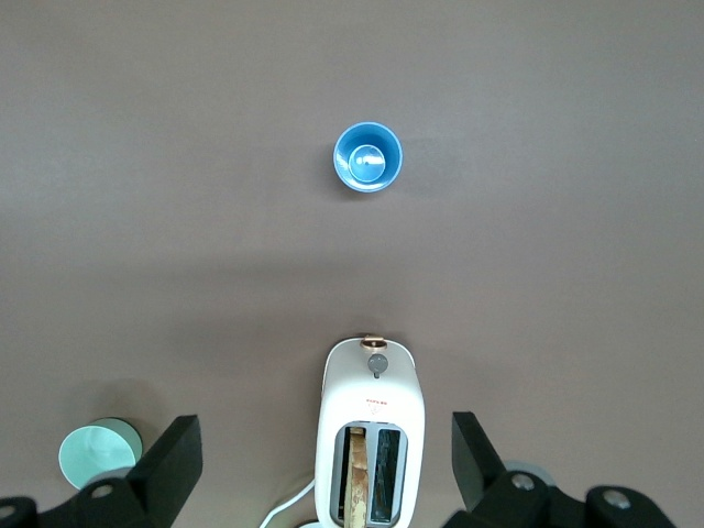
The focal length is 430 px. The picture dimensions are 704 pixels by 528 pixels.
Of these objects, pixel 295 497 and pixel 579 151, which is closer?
pixel 579 151

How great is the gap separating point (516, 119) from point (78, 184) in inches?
25.55

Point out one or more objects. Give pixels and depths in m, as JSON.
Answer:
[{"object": "toaster", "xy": [372, 440], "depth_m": 0.518}]

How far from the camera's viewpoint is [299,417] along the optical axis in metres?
0.69

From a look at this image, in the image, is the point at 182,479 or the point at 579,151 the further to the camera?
the point at 579,151

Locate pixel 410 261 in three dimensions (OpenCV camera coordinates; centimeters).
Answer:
(8.4, -0.7, 64.0)

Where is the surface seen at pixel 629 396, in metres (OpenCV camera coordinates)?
(0.436, 0.207, 0.668)

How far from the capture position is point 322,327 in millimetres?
660

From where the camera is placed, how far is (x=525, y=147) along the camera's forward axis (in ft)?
1.99

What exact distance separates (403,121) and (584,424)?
0.55 metres

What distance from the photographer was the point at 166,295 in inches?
25.88

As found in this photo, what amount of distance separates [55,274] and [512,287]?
27.70 inches

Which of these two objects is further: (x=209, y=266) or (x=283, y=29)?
(x=209, y=266)

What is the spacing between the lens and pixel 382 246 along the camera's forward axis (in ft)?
2.09

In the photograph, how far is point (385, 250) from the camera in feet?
2.09

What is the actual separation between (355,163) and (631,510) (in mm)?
549

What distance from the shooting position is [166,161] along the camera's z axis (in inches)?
24.50

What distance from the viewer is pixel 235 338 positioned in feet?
2.19
